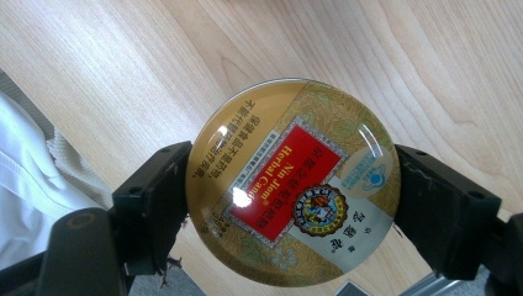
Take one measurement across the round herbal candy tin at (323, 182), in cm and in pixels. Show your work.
Real size: about 6.6 cm
Edge pixels: (186, 182), (399, 182)
Size in pixels = 399 - 186 = 213 px
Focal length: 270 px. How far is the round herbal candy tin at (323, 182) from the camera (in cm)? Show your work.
Depth = focal length * real size / size in pixels = 270 * 6.6 / 213 = 8.4 cm
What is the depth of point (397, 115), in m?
0.205
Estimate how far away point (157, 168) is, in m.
0.076
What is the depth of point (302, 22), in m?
0.189
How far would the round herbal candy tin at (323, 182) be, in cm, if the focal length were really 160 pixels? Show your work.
Depth = focal length * real size / size in pixels = 160 * 6.6 / 213 = 5.0 cm
